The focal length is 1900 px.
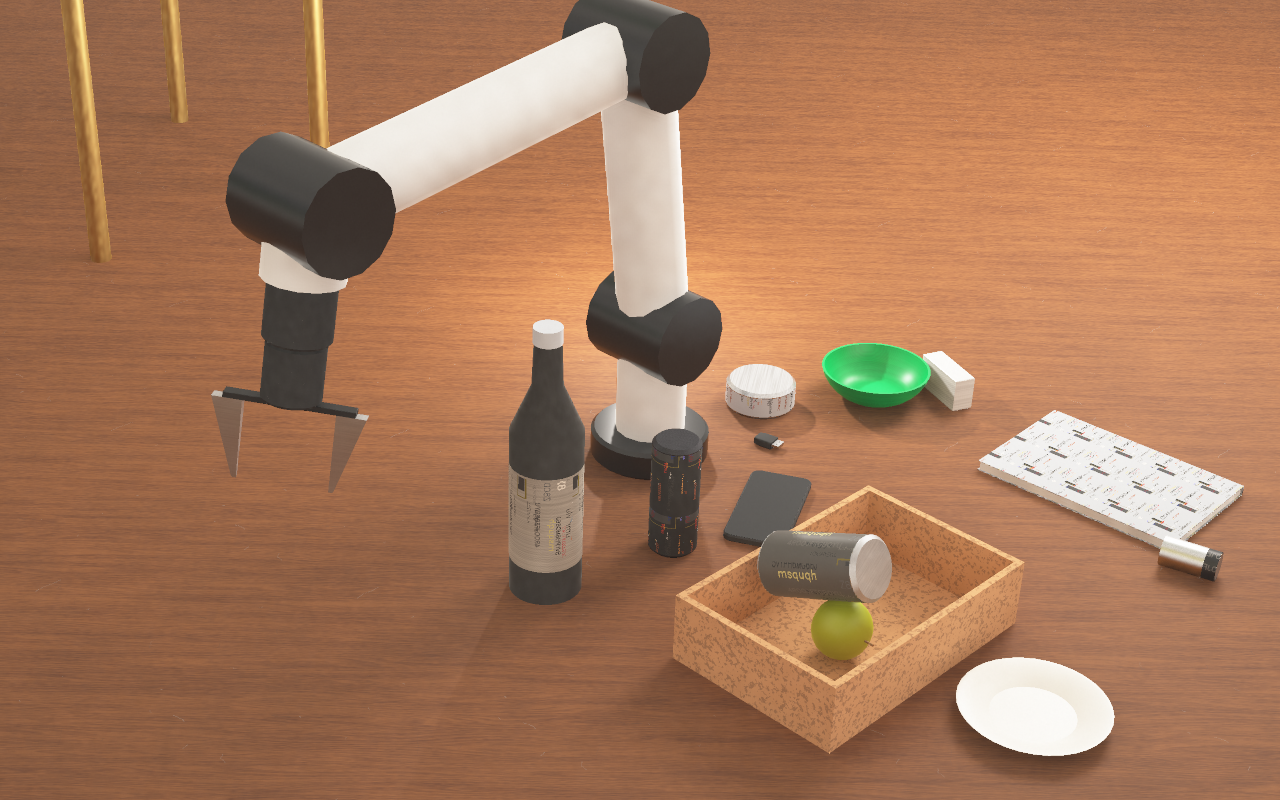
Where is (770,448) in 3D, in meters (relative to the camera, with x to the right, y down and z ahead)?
(0.154, 0.057, 2.232)

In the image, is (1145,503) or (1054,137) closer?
(1145,503)

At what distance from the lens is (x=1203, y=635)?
1937 mm

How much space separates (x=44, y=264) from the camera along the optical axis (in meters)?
2.61

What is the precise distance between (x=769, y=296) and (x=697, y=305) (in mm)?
518

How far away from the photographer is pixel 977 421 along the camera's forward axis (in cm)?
231.1

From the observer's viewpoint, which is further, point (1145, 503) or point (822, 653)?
point (1145, 503)

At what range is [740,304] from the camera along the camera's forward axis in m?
2.57

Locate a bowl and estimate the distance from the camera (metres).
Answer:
(875,373), 2.392 metres

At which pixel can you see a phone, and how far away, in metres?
(766, 507), 2.107 metres

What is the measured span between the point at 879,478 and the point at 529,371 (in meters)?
0.48

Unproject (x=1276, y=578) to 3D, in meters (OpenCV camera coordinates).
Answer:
(0.683, 0.191, 2.033)

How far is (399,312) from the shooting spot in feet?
8.25

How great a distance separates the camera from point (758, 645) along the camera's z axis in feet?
5.82

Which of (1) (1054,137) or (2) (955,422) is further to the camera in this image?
(1) (1054,137)

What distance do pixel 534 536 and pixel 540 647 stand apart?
11.1 centimetres

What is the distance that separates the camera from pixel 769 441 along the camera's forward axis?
2232mm

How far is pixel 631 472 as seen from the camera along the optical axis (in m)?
2.16

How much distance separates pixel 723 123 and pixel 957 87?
476 millimetres
